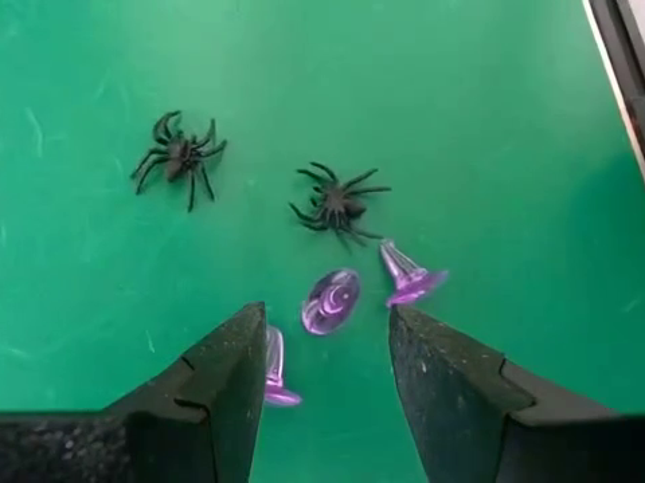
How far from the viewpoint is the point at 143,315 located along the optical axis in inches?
5.11

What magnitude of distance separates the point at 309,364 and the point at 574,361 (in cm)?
9.5

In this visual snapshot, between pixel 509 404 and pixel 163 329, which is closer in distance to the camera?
pixel 509 404

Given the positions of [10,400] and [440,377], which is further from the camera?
[10,400]

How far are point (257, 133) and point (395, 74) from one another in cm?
5.9

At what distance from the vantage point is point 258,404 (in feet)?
0.29

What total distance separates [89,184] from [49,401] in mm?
67

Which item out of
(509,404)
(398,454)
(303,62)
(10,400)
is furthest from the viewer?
(303,62)

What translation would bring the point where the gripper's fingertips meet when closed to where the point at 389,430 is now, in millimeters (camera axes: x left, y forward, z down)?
(-19, 29, 40)

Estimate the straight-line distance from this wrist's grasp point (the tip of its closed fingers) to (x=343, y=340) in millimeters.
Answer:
35

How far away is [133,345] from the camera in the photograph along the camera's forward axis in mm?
127

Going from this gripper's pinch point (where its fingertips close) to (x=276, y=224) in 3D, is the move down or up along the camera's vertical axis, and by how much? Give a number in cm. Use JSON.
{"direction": "up", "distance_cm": 2.6}

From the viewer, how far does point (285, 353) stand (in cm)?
13.7

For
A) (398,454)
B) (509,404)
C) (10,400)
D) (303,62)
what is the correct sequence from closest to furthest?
(509,404) < (10,400) < (398,454) < (303,62)

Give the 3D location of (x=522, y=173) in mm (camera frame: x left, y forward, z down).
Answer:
(-75, 171, -26)

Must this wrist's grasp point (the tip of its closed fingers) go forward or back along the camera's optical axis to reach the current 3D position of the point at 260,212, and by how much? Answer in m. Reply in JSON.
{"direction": "forward", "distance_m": 0.035}

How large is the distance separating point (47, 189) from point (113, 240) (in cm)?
2.7

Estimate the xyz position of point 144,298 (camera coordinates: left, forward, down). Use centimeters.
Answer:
(5.5, 13.1, 1.8)

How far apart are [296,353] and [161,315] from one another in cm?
4.4

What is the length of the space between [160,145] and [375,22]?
9.7cm

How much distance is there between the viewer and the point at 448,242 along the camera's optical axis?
15.8cm

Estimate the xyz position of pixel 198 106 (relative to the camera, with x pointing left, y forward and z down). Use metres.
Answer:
(0.043, 0.149, -0.047)

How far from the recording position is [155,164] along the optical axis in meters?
0.14

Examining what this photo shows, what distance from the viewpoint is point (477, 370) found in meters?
0.07

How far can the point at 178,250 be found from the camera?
136 millimetres

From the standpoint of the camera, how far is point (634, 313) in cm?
16.8

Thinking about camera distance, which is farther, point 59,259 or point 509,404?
point 59,259
